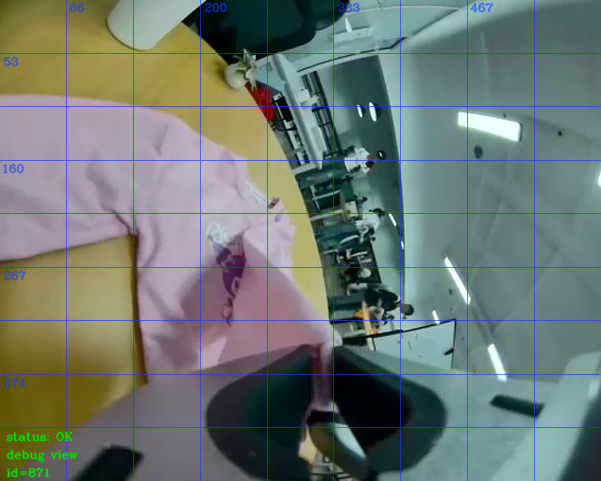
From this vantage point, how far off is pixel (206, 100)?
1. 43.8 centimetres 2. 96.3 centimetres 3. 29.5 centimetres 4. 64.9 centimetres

3. 29.5 centimetres

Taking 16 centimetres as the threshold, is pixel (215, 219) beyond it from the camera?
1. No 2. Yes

2. Yes

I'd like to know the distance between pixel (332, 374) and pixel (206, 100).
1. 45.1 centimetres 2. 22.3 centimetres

1. 45.1 centimetres

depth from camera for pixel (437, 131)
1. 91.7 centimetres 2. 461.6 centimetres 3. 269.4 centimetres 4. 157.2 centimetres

3. 269.4 centimetres

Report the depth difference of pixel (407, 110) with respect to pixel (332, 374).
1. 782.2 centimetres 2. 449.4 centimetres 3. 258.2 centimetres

3. 258.2 centimetres

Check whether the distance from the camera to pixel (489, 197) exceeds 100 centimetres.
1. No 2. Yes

2. Yes

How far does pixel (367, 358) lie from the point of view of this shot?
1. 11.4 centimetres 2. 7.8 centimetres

2. 7.8 centimetres

